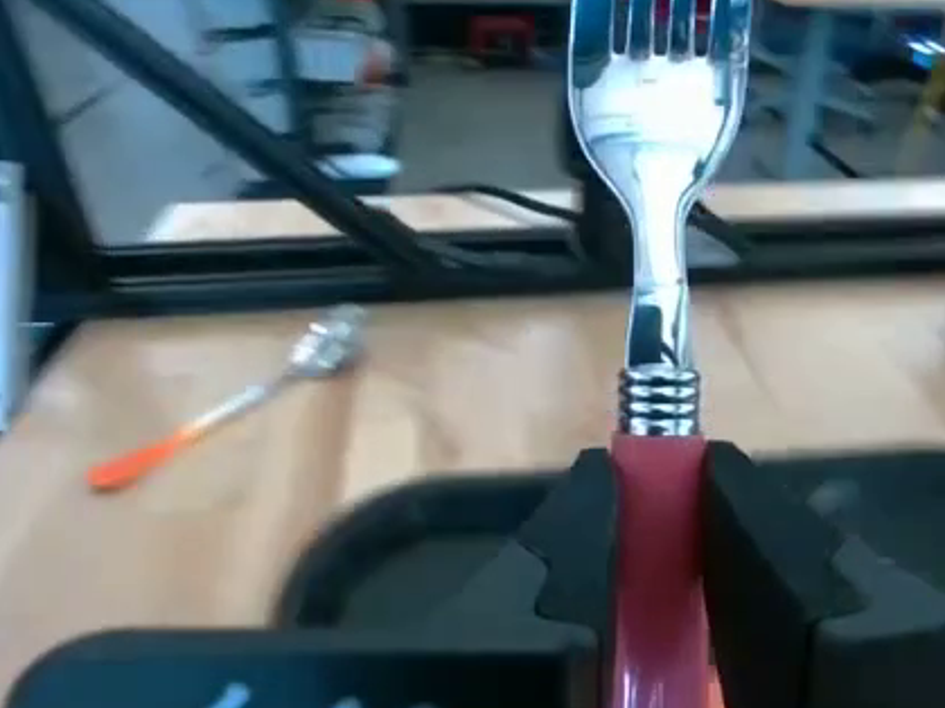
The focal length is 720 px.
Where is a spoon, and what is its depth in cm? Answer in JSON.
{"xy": [328, 348], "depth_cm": 45.0}
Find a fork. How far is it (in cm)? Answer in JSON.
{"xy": [657, 82], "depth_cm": 9.6}
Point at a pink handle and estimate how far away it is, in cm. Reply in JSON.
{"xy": [664, 673], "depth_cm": 8.9}
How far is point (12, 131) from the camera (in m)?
0.406
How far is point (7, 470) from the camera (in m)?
0.366
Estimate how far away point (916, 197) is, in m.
0.656
